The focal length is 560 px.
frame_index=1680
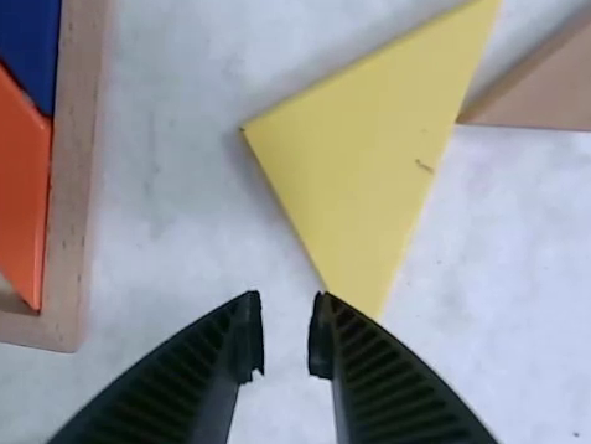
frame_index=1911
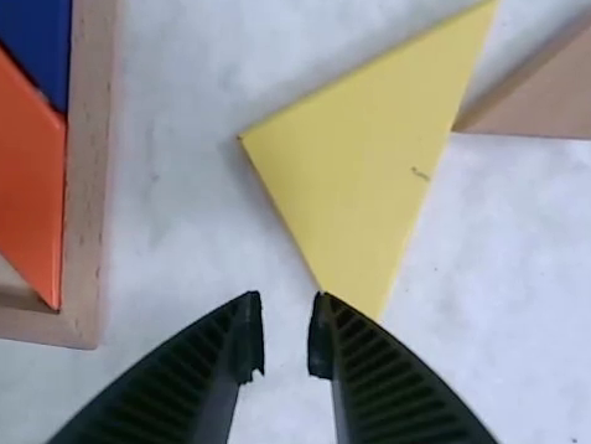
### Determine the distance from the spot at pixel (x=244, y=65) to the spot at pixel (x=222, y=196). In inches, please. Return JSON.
{"value_in": 1.3}

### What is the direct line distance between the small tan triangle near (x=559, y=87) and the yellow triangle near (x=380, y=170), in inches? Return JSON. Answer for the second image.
{"value_in": 1.7}

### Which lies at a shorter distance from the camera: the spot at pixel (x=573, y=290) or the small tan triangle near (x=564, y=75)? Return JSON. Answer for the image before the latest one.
{"value": "small tan triangle near (x=564, y=75)"}

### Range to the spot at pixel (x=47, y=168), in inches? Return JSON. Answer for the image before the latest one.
{"value_in": 5.5}

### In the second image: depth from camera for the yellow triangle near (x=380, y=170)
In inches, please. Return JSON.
{"value_in": 5.4}

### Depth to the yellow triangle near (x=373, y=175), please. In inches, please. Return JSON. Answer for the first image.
{"value_in": 5.4}

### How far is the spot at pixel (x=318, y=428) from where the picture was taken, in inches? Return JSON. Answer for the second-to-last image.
{"value_in": 6.4}

